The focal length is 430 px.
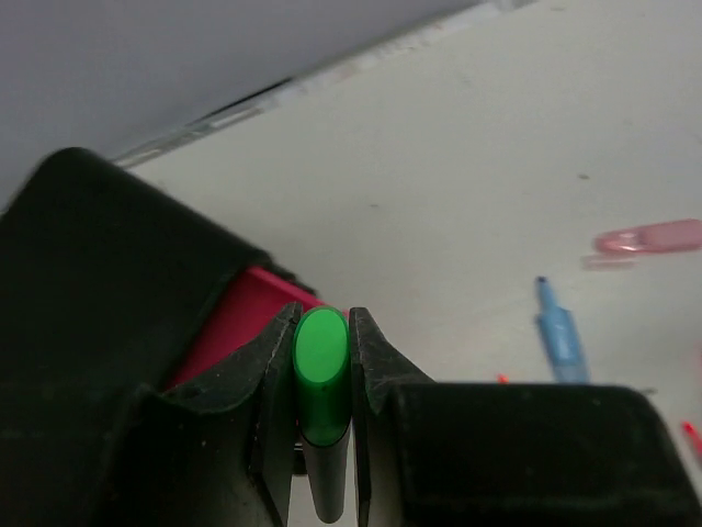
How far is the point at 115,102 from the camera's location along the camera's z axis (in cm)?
50.0

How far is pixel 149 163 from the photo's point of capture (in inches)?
20.44

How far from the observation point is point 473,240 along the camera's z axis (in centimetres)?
41.9

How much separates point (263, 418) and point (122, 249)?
23.4 centimetres

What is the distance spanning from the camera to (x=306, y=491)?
1.274ft

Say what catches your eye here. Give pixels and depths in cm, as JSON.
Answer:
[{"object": "green highlighter", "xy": [321, 351], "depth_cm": 11.1}]

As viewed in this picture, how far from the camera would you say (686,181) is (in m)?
0.396

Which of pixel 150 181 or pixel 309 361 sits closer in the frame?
pixel 309 361

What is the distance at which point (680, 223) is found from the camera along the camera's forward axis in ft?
1.251

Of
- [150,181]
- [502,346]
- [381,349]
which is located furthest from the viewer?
[150,181]

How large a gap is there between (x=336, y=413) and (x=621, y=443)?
0.086 metres

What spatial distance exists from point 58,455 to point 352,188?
1.442ft

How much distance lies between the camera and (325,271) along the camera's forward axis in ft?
1.442

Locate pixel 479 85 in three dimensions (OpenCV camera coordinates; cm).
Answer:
(14.8, -19.7, 46.3)

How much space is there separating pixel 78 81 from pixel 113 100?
41 millimetres

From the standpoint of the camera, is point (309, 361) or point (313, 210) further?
point (313, 210)

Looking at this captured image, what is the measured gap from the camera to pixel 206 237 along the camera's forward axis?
0.282 meters

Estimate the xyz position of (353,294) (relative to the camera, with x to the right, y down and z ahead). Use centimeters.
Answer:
(1.1, 2.7, 42.8)
